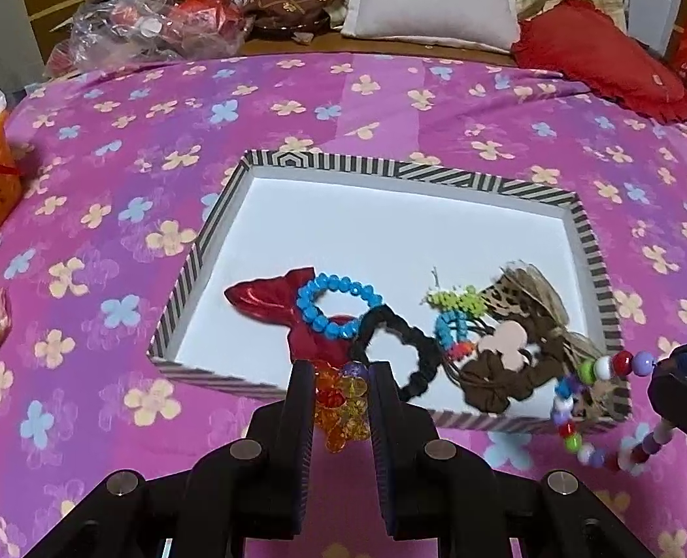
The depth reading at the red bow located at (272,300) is 28 centimetres.
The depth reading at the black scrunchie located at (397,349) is 28 centimetres.
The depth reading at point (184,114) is 49 centimetres.
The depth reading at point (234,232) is 35 centimetres.
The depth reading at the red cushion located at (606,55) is 58 centimetres.
